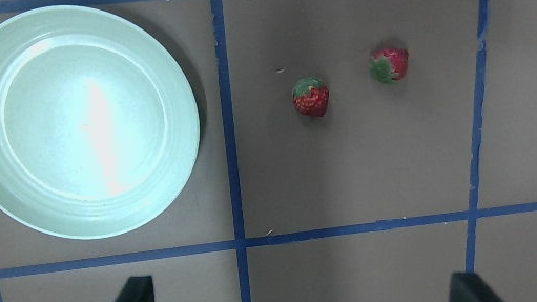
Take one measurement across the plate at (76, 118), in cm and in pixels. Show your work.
Actual size ~ 19.6 cm
Edge pixels: (51, 234), (100, 11)
Size in pixels = sqrt((100 - 51)**2 + (234 - 11)**2) = 228 px
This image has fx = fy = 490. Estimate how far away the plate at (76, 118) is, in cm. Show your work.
Distance = focal length * actual size / size in pixels = 490 * 19.6 / 228 = 42.1 cm
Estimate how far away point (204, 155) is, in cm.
45.3
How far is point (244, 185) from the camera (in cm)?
46.6
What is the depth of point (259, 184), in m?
0.467
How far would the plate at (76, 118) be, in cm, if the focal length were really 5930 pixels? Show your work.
Distance = focal length * actual size / size in pixels = 5930 * 19.6 / 228 = 509.8 cm
